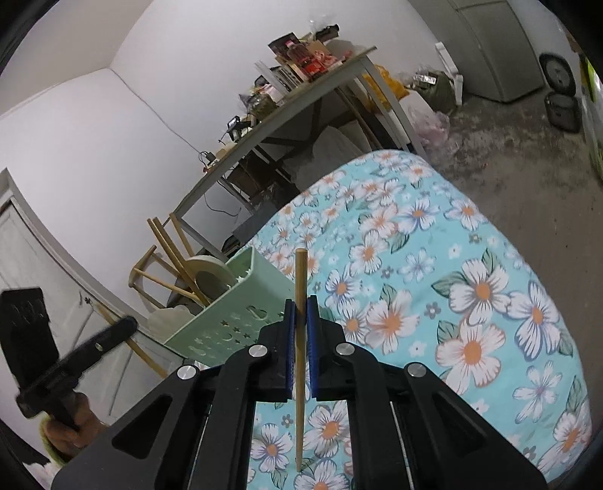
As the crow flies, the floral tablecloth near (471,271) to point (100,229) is 1761 millimeters.
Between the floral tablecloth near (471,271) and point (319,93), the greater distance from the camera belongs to point (319,93).
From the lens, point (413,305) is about 219 millimeters away.
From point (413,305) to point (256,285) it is 163 millimeters.
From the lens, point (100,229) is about 1116 millimeters away.
